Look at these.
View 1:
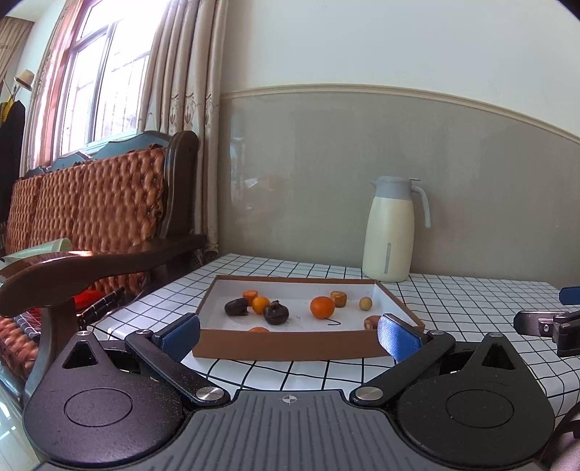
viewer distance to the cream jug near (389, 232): 645 millimetres.
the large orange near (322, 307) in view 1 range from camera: 456 millimetres.
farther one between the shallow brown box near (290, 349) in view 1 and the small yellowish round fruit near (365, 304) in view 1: The small yellowish round fruit.
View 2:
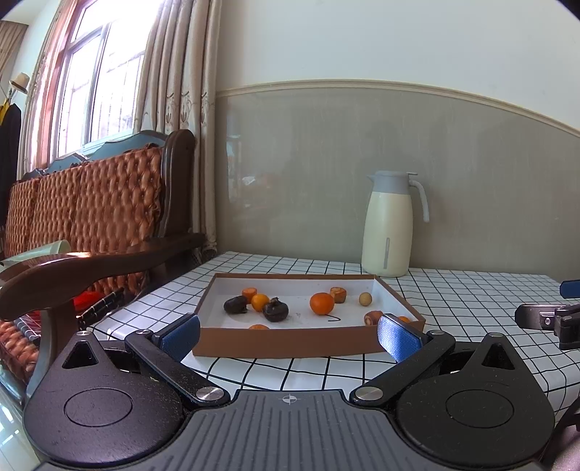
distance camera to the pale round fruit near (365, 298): 498 millimetres.
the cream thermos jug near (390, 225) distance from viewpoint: 641 millimetres.
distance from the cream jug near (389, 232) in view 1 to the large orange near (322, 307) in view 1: 307 millimetres.
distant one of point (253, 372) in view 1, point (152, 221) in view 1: Point (152, 221) in view 1.
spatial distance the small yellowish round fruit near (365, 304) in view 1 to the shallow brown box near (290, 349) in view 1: 217 millimetres.
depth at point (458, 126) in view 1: 658 millimetres.
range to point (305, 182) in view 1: 817 millimetres.
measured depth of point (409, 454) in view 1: 39 millimetres.
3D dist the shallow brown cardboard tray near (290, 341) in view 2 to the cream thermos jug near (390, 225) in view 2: 432 millimetres.
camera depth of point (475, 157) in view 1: 663 millimetres.
